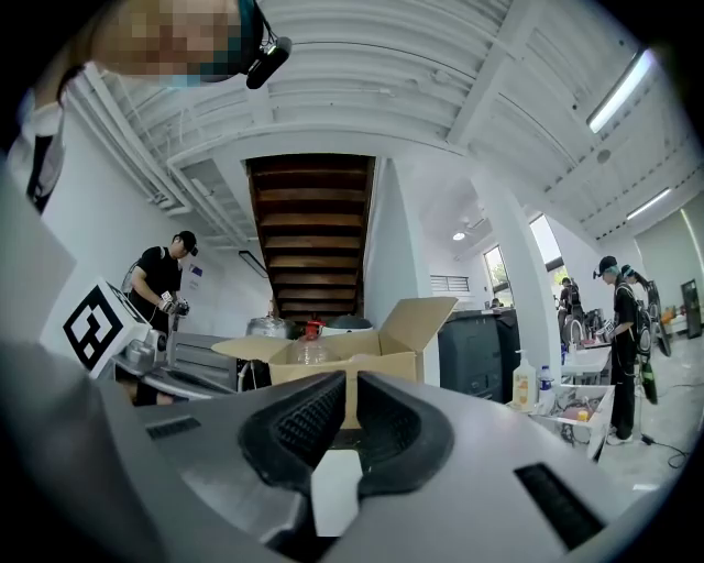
**Question:** What is the depth value of the spot at pixel (338,306) in centimetres? Answer in JSON.
**Answer:** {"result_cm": 257}

**Question:** Let me know the depth of the spot at pixel (319,200). (Unit: centimetres) Answer in JSON.
**Answer:** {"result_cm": 154}

**Question:** How much distance separates the camera from the spot at pixel (279,289) in centimetres? Answer in JSON.
**Answer:** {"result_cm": 232}

**Question:** How far from the camera would you say the spot at pixel (474,257) is in centimetres? Answer in JSON.
**Answer:** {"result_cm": 319}

**Question:** Verify: the spot at pixel (395,206) has smaller depth from the camera than the spot at pixel (208,321). Answer in JSON.
**Answer:** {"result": true}

**Question:** Work out how far the spot at pixel (459,172) is from the camera's viewpoint. (Unit: centimetres) Answer in JSON.
**Answer:** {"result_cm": 128}

